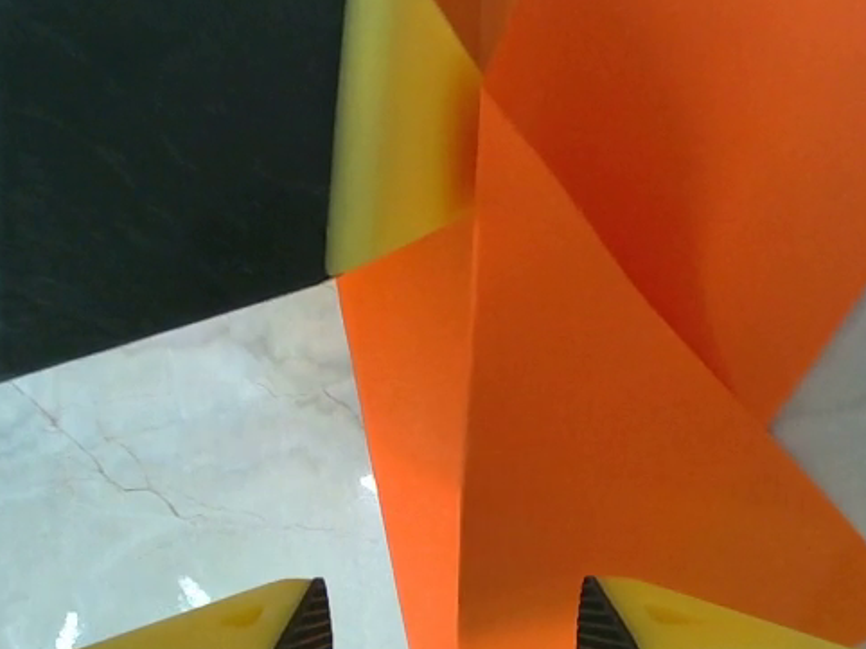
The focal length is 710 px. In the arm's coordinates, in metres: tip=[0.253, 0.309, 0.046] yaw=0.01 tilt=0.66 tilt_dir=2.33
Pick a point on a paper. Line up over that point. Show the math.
Paper: pixel (595, 400)
Where the gripper would land: (541, 550)
Gap right in the image ≈ 0.010 m
Gap up in the image ≈ 0.026 m
Image right, in the arm's axes = (cos(yaw), sin(yaw)) = (cos(0.01), sin(0.01)) = (1.000, 0.010)
Image up, in the arm's axes = (-sin(yaw), cos(yaw)) = (-0.010, 1.000)
Move = gap right × image right + gap up × image up = 0.010 × (1.000, 0.010) + 0.026 × (-0.010, 1.000) = (0.010, 0.026) m
New position = tip + move = (0.253, 0.309) + (0.010, 0.026) = (0.263, 0.335) m
Length of the move = √(0.010² + 0.026²) = 0.028 m
Lined up to begin with (within 0.02 m)? 0.028 ≥ 0.02, so no
